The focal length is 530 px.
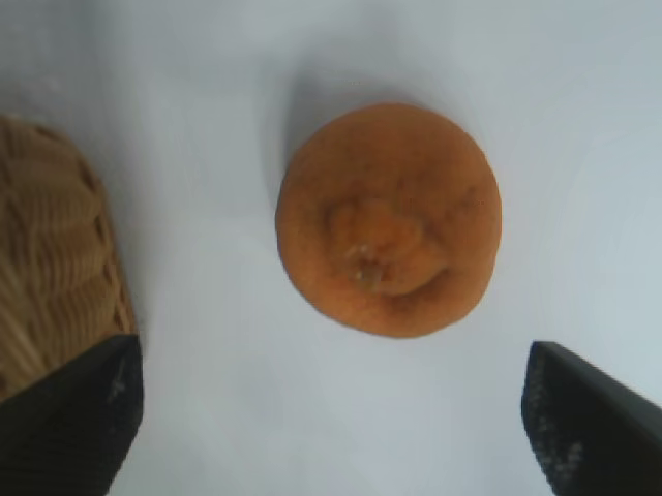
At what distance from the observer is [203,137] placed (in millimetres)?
216

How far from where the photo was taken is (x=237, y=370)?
24.2 cm

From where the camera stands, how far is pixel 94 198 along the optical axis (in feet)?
0.717

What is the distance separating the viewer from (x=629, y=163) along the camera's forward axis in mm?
193

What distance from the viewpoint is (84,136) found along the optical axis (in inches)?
8.85

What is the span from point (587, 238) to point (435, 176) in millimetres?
72

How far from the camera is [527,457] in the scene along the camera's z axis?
227 millimetres

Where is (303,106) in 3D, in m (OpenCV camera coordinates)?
(-0.013, -0.049, 0.206)

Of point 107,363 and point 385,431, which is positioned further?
point 385,431

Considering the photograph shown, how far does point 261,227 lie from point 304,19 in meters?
0.081

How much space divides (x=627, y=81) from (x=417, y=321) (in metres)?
0.107

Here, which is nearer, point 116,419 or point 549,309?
point 116,419

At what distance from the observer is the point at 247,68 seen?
0.206 meters

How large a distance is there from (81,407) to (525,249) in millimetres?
161

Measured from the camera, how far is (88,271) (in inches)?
7.95

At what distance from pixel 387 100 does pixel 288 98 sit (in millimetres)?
38

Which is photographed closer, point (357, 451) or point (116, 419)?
point (116, 419)

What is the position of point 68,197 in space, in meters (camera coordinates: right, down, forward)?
(-0.098, -0.014, 0.199)

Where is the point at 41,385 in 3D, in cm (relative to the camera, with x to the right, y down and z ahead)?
(-5.1, 2.6, 9.5)

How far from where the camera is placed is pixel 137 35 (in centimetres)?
20.9

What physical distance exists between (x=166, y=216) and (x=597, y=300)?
0.174 meters
